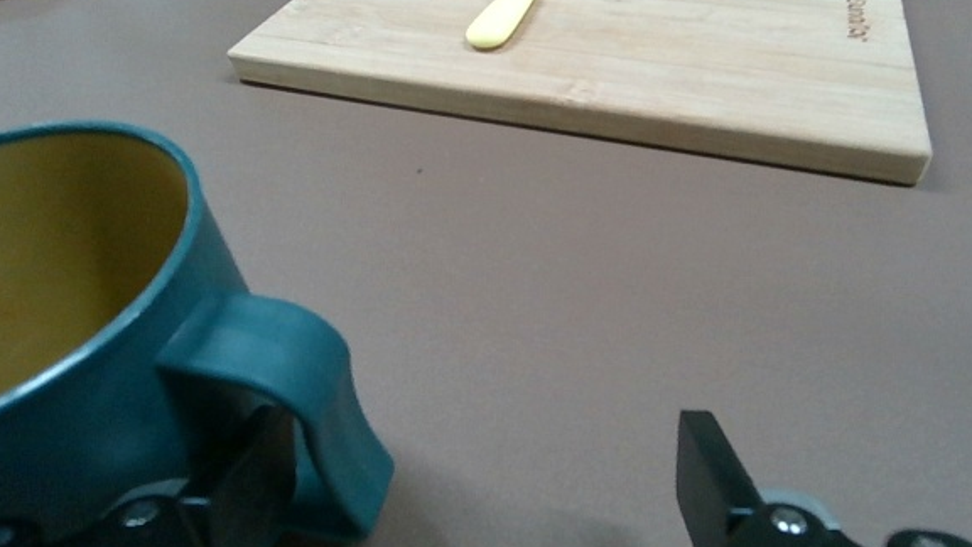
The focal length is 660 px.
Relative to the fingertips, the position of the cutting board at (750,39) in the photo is higher.
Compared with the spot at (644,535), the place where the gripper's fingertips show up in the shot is higher.
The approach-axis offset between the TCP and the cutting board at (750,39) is 16.6 centimeters.
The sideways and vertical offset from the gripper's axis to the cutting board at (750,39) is 11.8 centimeters right and 12.5 centimeters up.
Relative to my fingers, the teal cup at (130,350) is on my left.
